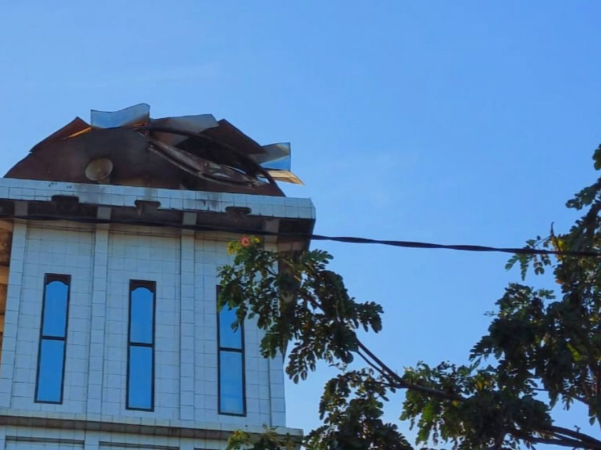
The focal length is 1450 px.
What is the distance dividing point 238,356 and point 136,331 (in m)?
1.90

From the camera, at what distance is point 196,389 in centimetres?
2532

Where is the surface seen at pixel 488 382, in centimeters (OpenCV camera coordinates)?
(219, 184, 1692)

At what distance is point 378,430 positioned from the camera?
16163 mm

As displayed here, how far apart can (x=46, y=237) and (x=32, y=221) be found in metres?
0.41

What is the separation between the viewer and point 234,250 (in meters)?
17.7

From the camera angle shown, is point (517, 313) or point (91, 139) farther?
point (91, 139)

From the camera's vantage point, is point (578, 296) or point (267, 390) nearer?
point (578, 296)

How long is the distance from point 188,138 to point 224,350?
4.59 meters

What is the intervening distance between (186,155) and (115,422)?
6048mm

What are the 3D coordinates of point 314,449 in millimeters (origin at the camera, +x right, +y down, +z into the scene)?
(160, 2562, 16502)

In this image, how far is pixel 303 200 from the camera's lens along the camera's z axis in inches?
1087

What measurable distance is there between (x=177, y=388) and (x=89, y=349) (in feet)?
5.60

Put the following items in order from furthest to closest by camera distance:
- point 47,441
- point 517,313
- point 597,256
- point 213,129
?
1. point 213,129
2. point 47,441
3. point 517,313
4. point 597,256

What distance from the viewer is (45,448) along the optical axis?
23.9 metres

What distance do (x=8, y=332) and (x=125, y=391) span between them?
2.34 meters

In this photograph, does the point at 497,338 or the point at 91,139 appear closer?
the point at 497,338

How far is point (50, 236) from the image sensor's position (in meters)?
26.8

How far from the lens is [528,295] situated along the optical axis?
669 inches

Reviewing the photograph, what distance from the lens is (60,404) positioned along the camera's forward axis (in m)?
24.5

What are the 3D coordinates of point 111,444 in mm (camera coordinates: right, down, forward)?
(-3152, 3674, 24180)

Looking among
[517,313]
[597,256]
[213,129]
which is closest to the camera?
[597,256]

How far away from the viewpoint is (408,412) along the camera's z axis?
1701 cm
